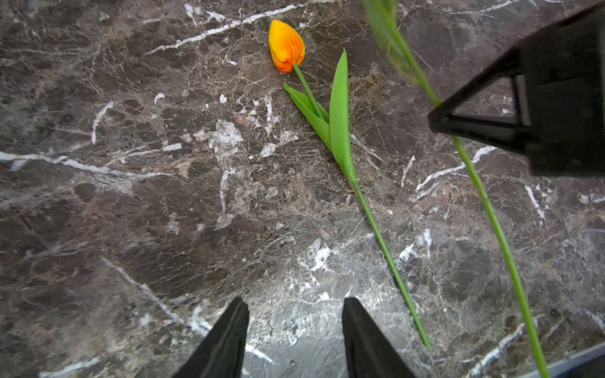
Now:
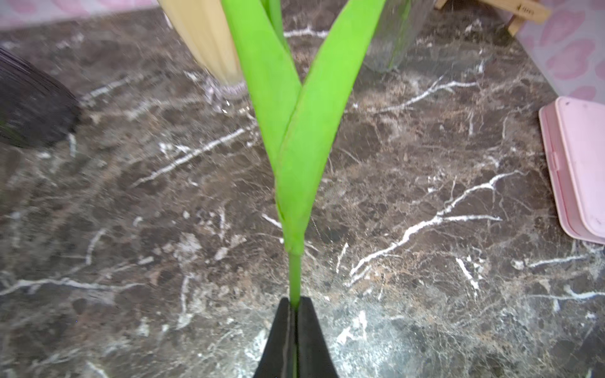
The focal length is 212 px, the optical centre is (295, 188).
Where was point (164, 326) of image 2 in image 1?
[200, 225]
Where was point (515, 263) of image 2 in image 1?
[581, 196]
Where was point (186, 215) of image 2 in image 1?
[223, 100]
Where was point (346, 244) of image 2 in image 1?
[413, 157]
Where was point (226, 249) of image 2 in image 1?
[274, 146]
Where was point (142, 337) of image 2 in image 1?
[171, 235]
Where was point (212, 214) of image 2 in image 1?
[256, 103]
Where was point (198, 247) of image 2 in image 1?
[240, 139]
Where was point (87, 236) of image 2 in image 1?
[89, 108]
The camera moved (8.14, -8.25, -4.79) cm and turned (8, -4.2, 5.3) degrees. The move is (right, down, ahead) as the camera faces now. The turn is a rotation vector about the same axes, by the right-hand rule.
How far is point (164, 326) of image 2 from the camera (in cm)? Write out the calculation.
Same point in image 1: (200, 225)
Lens distortion: small, but non-square pixels can throw off triangulation
Depth ≈ 24.5 cm
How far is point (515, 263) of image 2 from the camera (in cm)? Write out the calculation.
Same point in image 1: (581, 196)
Lens distortion: small
With the camera's turn undone = (581, 196) rotated by (-8, 4.2, -5.3) degrees = (633, 198)
Disparity in x = 633 − 515 = 118 px
Pixels from centre = 633 − 295 = 338 px
Depth = (focal length × move right − pixels from centre × move ahead) / disparity = (212 × 8.14 − 338 × (-4.79)) / 118 = (1725.68 − (-1619.02)) / 118 = 3344.7 / 118 = 28.3 cm
